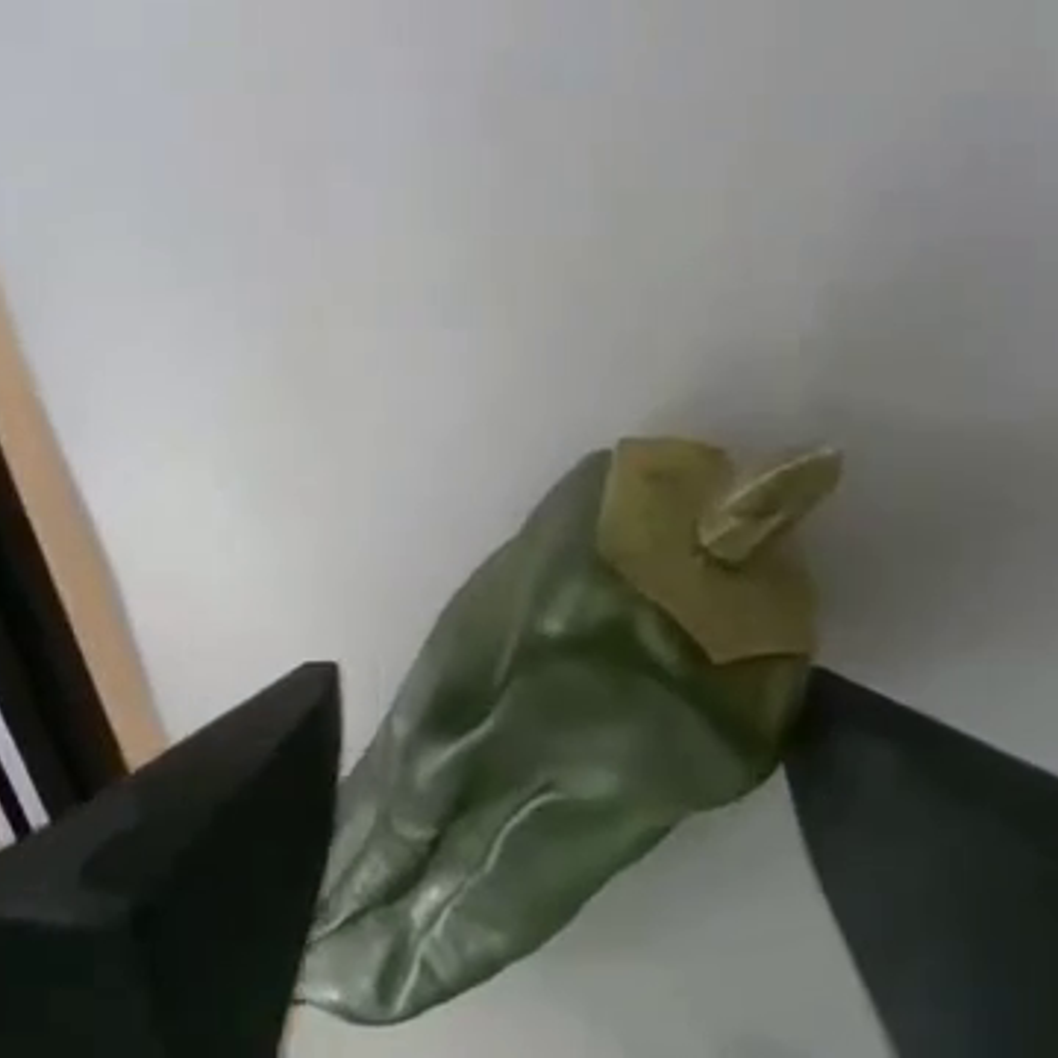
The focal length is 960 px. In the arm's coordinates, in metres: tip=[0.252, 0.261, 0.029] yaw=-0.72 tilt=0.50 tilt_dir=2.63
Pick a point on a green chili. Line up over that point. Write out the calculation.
Green chili: pixel (542, 721)
Going straight down, the gripper lands at: (566, 703)
Offset right in the image ≈ 0.003 m
Offset up in the image ≈ 0.006 m
Image right, in the arm's axes = (cos(yaw), sin(yaw)) = (cos(-0.72), sin(-0.72)) = (0.752, -0.659)
Image up, in the arm's axes = (-sin(yaw), cos(yaw)) = (0.659, 0.752)
Move = offset right × image right + offset up × image up = 0.003 × (0.752, -0.659) + 0.006 × (0.659, 0.752) = (0.006, 0.003) m
Goal = tip + move = (0.252, 0.261) + (0.006, 0.003) = (0.258, 0.264) m
Length of the move = √(0.006² + 0.003²) = 0.007 m
Lined up to begin with (within 0.02 m)? 0.007 < 0.02, so yes
